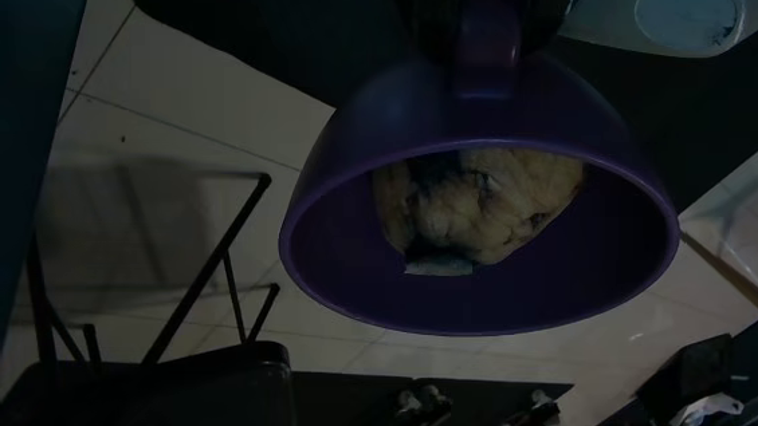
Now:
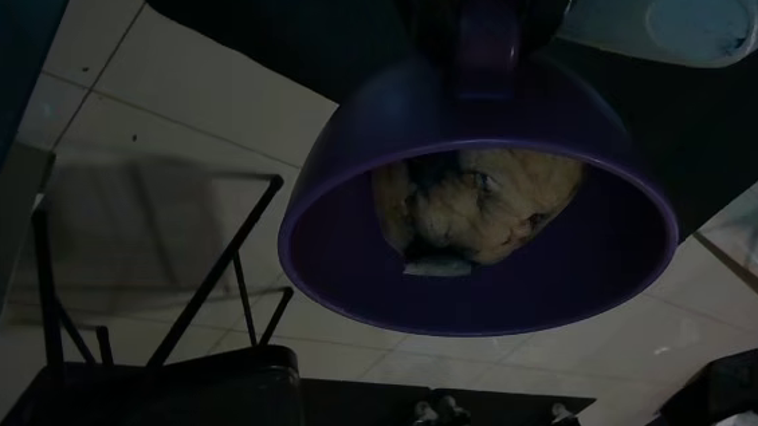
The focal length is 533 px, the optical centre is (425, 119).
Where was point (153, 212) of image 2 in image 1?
[142, 211]
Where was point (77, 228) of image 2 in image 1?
[64, 228]
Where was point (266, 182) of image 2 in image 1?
[254, 181]
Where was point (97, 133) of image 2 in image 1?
[85, 134]
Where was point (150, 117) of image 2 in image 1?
[139, 118]
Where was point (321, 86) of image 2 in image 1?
[309, 86]
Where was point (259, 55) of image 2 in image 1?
[249, 57]
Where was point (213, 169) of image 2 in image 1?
[202, 169]
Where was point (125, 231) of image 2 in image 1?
[113, 230]
